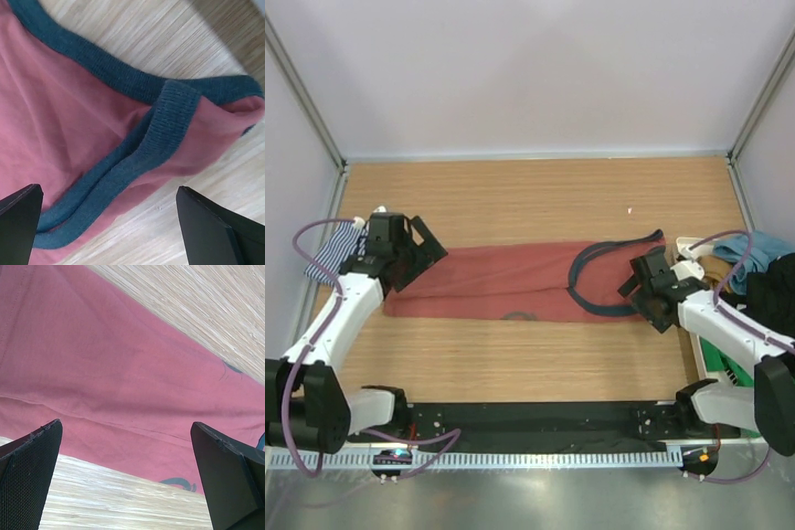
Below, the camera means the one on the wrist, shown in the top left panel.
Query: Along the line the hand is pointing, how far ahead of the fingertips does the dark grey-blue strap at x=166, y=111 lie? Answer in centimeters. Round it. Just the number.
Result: 2
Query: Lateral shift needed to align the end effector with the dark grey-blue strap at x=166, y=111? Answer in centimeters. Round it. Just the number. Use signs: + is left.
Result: -3
